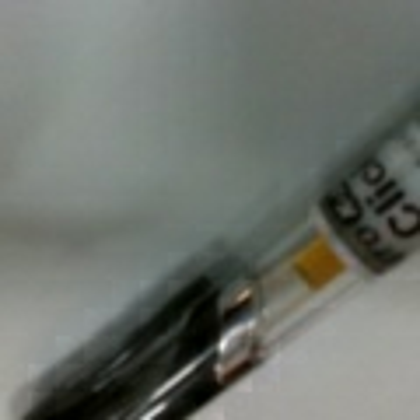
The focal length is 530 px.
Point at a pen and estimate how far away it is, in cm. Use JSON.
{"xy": [232, 313], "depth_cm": 6.8}
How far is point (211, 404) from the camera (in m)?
0.087
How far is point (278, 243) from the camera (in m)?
0.068
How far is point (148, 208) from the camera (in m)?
0.071
